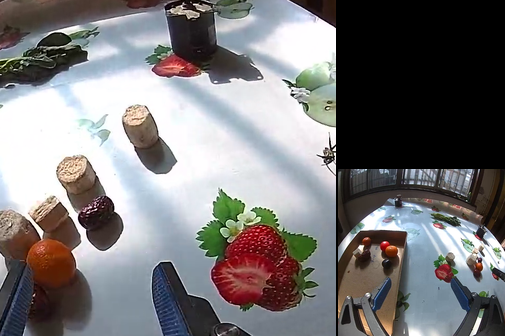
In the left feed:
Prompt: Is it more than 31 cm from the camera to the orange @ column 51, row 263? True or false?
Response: False.

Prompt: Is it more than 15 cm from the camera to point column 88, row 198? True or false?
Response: True.

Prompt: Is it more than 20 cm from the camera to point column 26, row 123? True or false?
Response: True.

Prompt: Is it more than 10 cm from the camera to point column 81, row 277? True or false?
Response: True.

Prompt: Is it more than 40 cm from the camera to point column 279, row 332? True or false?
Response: False.

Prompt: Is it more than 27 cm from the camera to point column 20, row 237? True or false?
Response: False.

